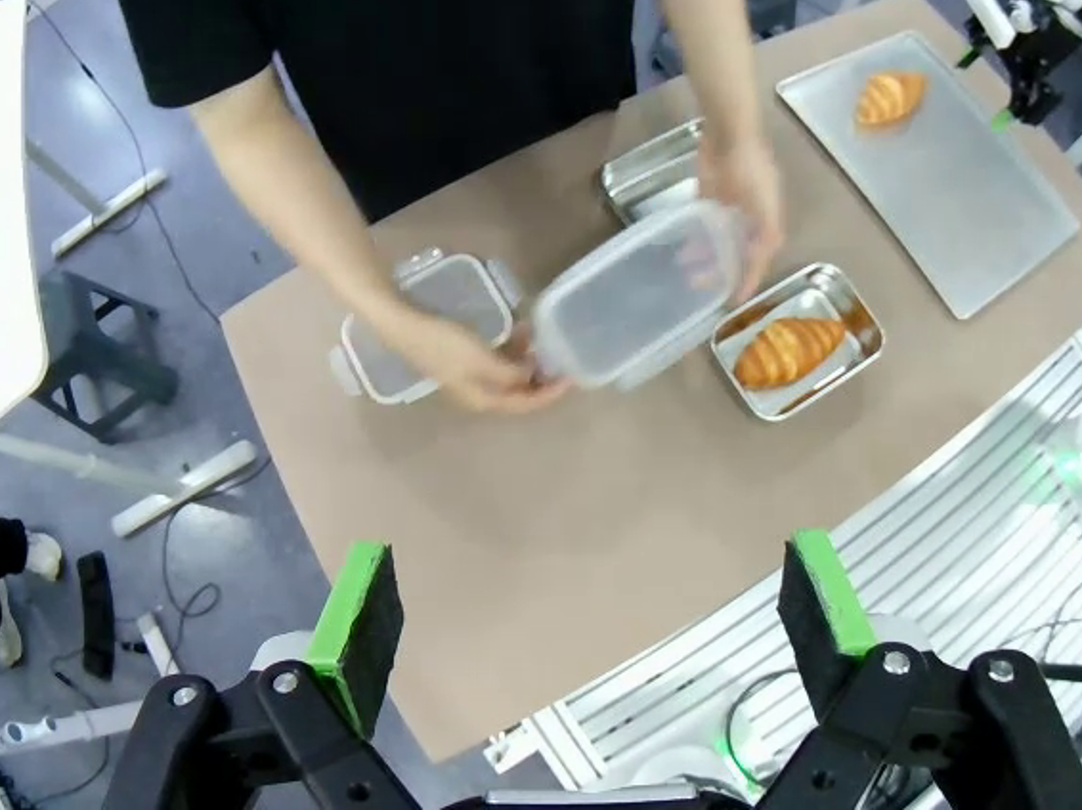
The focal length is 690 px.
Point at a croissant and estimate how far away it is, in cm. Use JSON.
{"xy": [792, 346], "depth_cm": 73.9}
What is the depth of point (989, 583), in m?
0.830
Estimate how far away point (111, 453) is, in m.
1.626
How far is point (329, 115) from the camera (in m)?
0.675
